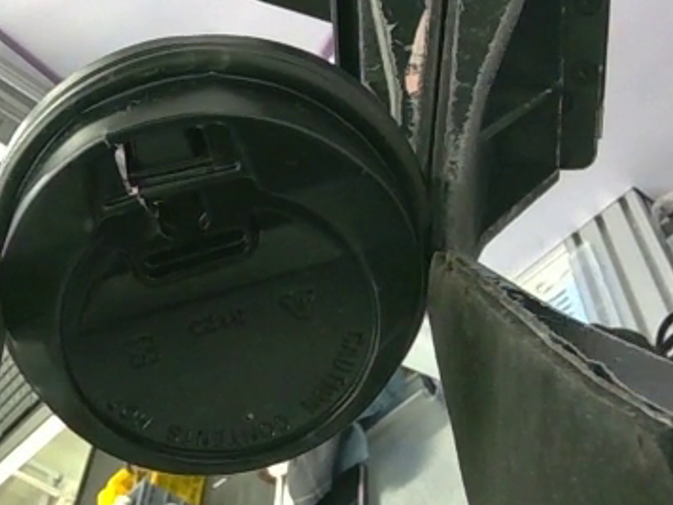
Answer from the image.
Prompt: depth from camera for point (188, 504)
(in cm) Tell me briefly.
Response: From the viewpoint of this photo, point (188, 504) is 268.0 cm away.

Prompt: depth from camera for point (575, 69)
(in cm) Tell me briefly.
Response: From the viewpoint of this photo, point (575, 69) is 21.8 cm away.

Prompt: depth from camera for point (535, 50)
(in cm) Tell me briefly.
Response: From the viewpoint of this photo, point (535, 50) is 21.2 cm away.

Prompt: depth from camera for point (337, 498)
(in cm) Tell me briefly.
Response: From the viewpoint of this photo, point (337, 498) is 96.3 cm away.

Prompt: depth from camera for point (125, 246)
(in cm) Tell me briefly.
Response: From the viewpoint of this photo, point (125, 246) is 14.0 cm away.

